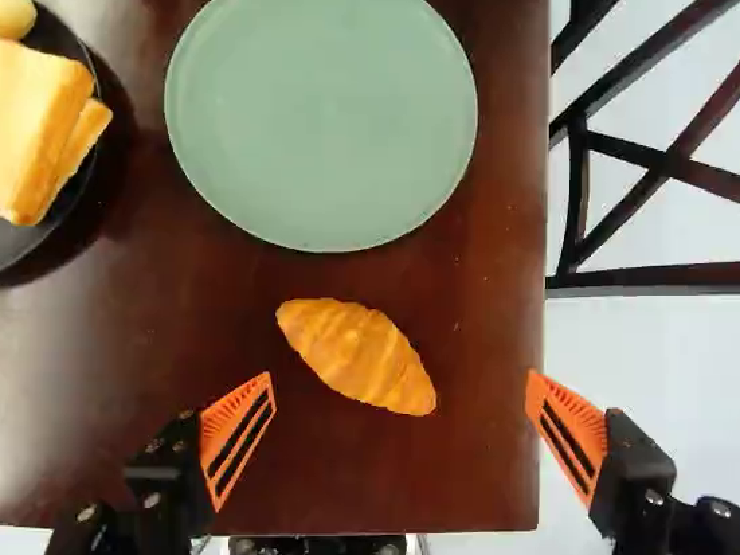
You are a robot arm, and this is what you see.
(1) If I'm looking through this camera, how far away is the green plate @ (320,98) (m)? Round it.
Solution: roughly 0.28 m
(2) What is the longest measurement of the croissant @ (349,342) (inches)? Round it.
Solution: roughly 5 in
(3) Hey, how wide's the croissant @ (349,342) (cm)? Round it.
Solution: roughly 6 cm
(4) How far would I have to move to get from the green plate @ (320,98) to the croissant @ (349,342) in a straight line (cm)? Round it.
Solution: roughly 21 cm
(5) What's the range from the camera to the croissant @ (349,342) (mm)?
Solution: roughly 229 mm
